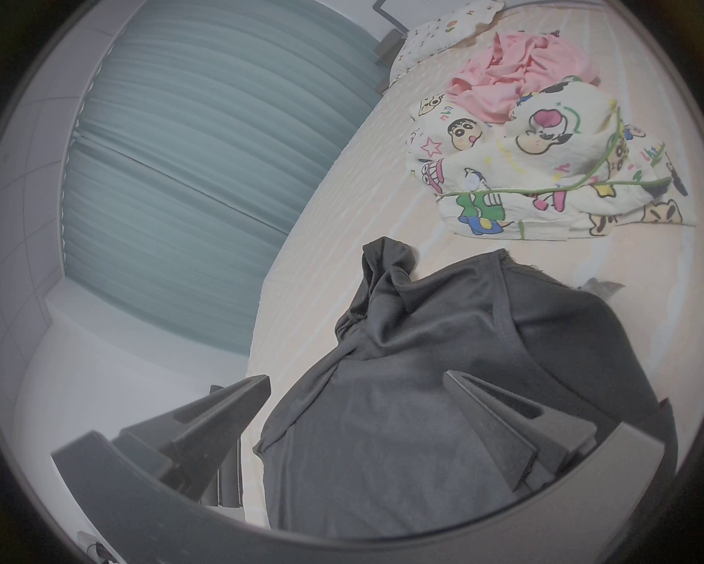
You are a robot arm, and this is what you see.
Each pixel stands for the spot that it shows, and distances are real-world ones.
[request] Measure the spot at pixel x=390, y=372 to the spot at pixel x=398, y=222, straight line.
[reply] approximately 21 centimetres
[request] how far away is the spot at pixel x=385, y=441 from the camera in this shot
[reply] approximately 15 centimetres
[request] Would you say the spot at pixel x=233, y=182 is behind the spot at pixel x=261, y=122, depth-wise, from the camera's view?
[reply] yes
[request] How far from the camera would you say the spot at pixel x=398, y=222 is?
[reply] approximately 28 centimetres
